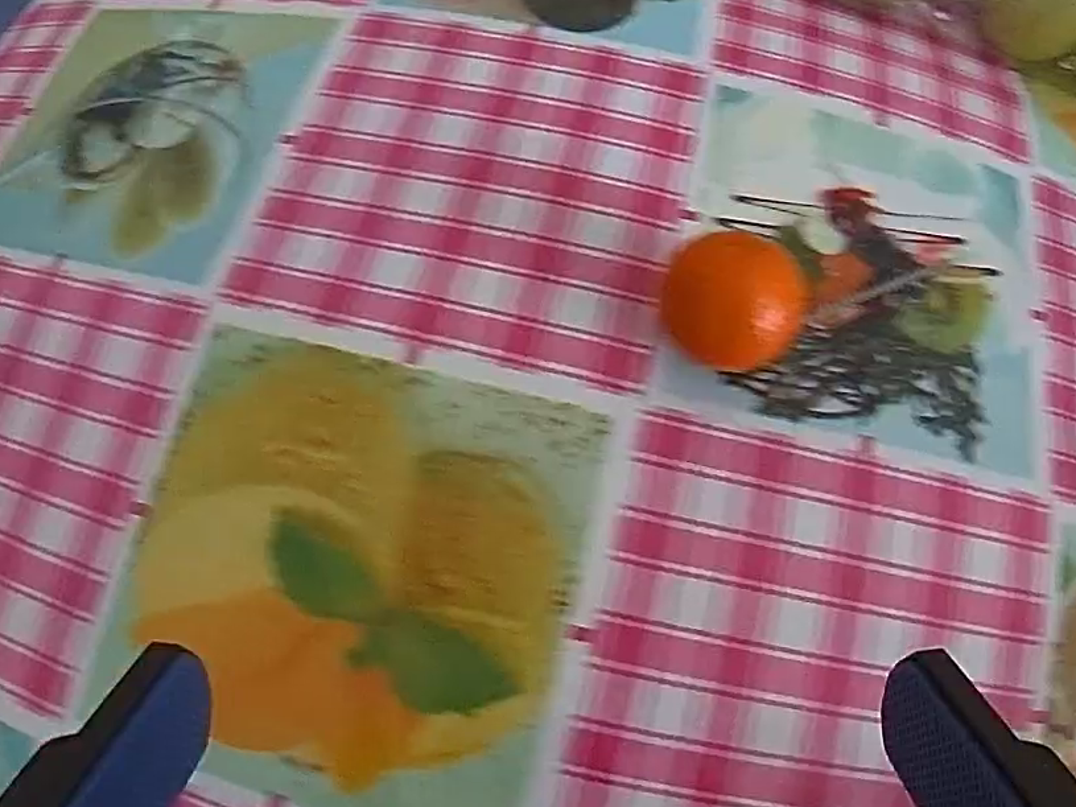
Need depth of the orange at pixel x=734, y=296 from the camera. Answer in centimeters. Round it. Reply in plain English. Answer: The distance from the camera to the orange at pixel x=734, y=296 is 19 cm.
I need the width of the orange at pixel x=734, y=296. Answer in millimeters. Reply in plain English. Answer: The real width of the orange at pixel x=734, y=296 is roughly 36 mm.
